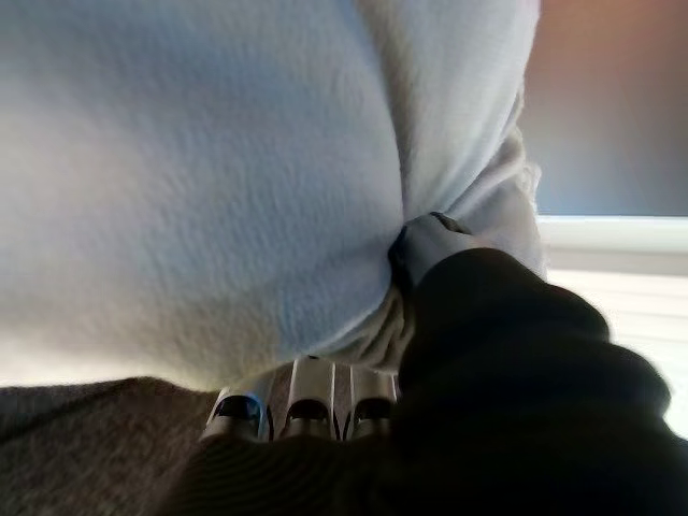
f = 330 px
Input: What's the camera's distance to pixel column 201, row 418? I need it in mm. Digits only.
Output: 323
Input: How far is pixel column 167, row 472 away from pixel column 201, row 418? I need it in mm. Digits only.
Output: 58
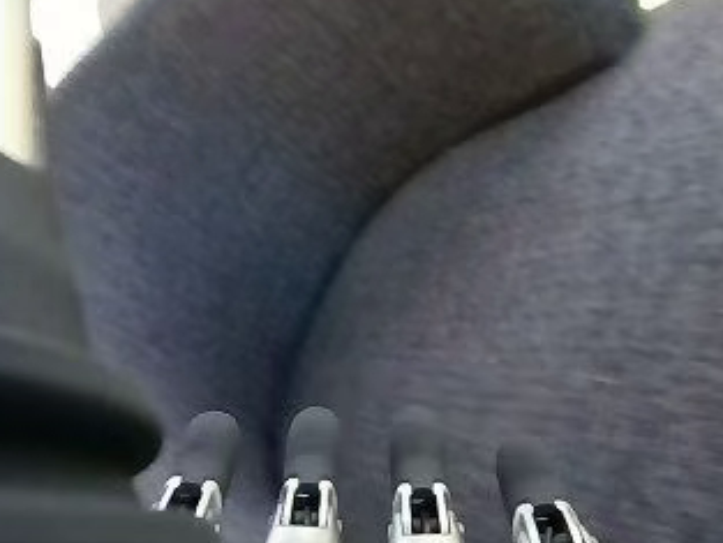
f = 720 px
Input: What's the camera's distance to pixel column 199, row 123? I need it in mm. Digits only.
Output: 794
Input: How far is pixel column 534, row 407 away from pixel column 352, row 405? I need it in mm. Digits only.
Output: 221
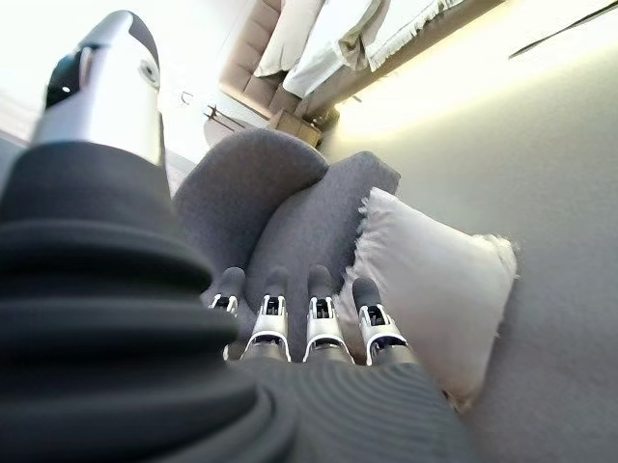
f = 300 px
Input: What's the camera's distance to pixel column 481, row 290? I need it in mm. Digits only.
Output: 655
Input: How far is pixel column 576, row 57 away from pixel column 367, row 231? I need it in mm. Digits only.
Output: 762
